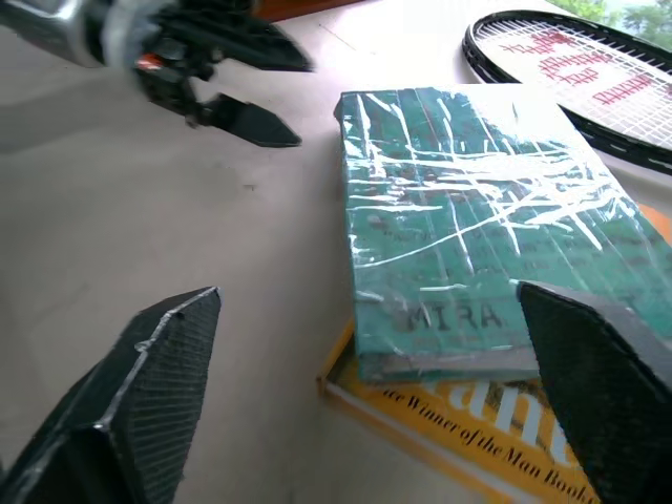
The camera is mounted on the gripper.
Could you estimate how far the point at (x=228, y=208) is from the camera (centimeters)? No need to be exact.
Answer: The camera is separated from the point at (x=228, y=208) by 28 cm.
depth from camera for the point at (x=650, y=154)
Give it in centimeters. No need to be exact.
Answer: From the lens, the point at (x=650, y=154) is about 32 cm away.
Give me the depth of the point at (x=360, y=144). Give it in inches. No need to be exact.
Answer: The range from the camera to the point at (x=360, y=144) is 10 in.
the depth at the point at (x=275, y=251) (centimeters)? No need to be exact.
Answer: From where the picture was taken, the point at (x=275, y=251) is about 26 cm away.
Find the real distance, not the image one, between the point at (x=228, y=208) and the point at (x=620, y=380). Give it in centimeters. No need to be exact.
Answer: Going straight from the point at (x=228, y=208) to the point at (x=620, y=380) covers 25 cm.
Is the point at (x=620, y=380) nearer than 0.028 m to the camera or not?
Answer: no
